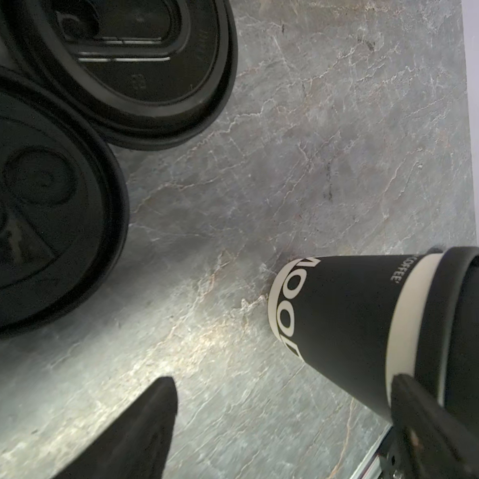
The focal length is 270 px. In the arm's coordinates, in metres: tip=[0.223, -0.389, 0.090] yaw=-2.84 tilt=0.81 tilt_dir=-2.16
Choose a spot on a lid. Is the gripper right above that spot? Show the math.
Lid: at (9, 200)
Spot straight below the gripper: (189, 336)
Offset right in the image ~ -0.071 m
Offset up in the image ~ 0.063 m
Image right, in the arm's axes = (cos(yaw), sin(yaw)) = (cos(-2.84), sin(-2.84)) = (-0.955, -0.297)
Image up, in the arm's axes = (-sin(yaw), cos(yaw)) = (0.297, -0.955)
Move = offset right * image right + offset up * image up = -0.071 * (-0.955, -0.297) + 0.063 * (0.297, -0.955) = (0.087, -0.039) m
Target = tip + move = (0.223, -0.389) + (0.087, -0.039) = (0.310, -0.428) m
Length of the move = sqrt(0.087**2 + (-0.039)**2) = 0.095 m
Lined up (within 0.02 m)? 0.095 >= 0.02, so no
